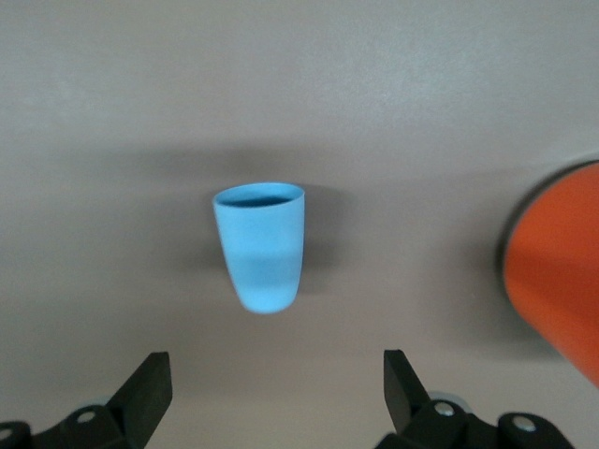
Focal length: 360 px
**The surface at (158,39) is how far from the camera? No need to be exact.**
0.30 m.

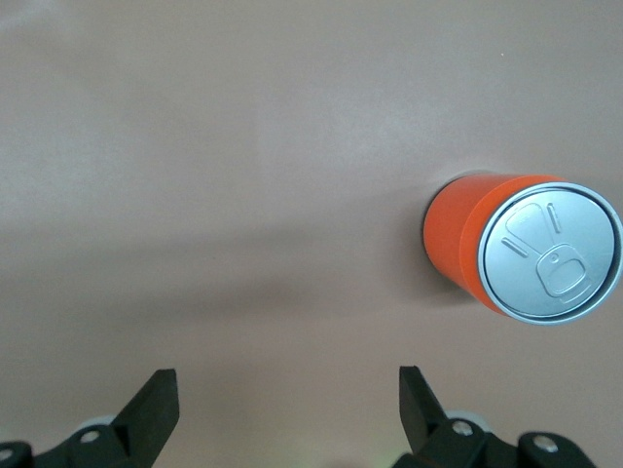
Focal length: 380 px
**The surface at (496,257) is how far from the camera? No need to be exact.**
0.43 m.

